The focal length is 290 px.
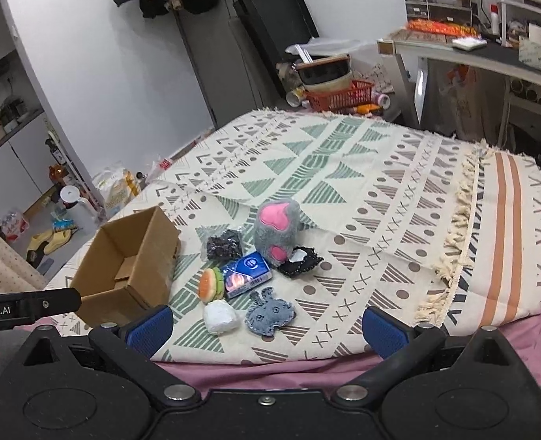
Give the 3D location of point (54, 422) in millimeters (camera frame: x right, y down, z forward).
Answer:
(-42, 38, 35)

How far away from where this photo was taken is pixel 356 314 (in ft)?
1.145

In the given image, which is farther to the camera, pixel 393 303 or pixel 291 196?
pixel 291 196

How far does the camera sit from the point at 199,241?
55.0 cm

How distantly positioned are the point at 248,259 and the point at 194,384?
0.199 m

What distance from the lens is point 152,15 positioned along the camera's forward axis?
1.251 m

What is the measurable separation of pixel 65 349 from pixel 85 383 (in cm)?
1.9

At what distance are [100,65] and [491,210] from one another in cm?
172.0

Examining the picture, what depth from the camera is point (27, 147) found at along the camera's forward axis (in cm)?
182.1

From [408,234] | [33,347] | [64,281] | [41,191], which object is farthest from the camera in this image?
[41,191]

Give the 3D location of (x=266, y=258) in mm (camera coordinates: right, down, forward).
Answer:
(-6, 57, 432)

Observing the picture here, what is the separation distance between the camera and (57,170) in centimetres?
189.5

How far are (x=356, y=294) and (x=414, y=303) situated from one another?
80 millimetres

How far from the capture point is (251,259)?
43.8 centimetres

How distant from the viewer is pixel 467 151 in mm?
527

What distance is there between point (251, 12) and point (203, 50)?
2.903ft

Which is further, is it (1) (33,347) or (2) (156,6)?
(2) (156,6)

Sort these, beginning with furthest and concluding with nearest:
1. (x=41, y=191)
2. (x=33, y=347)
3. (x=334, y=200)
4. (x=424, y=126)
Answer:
1. (x=41, y=191)
2. (x=424, y=126)
3. (x=334, y=200)
4. (x=33, y=347)

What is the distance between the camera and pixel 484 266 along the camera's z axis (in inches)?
13.01

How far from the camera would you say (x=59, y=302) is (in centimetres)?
16.3

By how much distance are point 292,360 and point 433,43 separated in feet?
2.279

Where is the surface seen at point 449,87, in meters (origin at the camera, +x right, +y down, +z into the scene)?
(0.593, -0.450, 0.776)
